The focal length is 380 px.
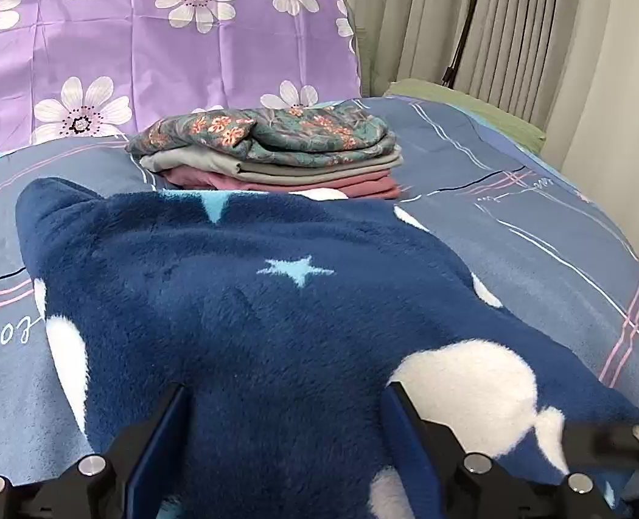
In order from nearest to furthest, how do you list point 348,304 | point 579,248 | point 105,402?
point 105,402 < point 348,304 < point 579,248

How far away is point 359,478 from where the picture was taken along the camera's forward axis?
0.097 m

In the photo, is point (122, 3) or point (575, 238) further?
point (122, 3)

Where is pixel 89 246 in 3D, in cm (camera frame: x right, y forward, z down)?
(-10.4, 14.8, -0.8)

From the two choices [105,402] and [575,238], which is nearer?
[105,402]

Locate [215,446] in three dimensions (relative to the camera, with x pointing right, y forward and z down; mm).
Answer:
(-31, 100, 56)

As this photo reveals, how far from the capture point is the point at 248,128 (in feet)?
0.928

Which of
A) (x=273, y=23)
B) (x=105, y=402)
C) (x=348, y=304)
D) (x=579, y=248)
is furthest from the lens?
(x=273, y=23)

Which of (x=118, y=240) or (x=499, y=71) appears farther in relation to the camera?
(x=499, y=71)

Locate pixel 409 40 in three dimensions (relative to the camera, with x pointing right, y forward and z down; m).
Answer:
(0.349, 1.206, -0.826)

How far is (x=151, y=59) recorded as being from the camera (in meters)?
0.761

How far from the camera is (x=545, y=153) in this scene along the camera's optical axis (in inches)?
37.78

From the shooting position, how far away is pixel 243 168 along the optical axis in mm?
296

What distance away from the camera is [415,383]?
124 millimetres

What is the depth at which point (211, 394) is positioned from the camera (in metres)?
0.111

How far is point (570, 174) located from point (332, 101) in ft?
2.473

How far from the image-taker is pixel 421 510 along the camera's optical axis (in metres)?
0.077

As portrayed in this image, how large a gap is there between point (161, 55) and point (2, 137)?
0.431 meters

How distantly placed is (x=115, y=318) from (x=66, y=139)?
573 mm

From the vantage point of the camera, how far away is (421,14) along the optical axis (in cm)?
112.0

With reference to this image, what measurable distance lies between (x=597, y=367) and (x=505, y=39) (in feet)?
3.610

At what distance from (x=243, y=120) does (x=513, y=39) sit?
1.086 meters

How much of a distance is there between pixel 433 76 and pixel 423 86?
13.3cm
